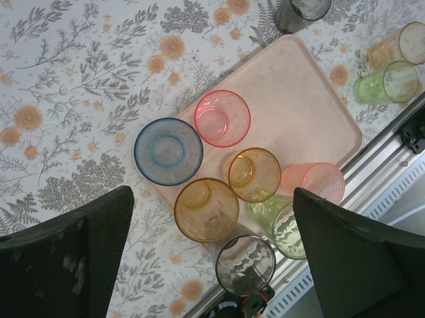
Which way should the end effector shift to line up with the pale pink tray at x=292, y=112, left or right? Hmm, right.
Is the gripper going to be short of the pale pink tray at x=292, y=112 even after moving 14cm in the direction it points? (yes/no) yes
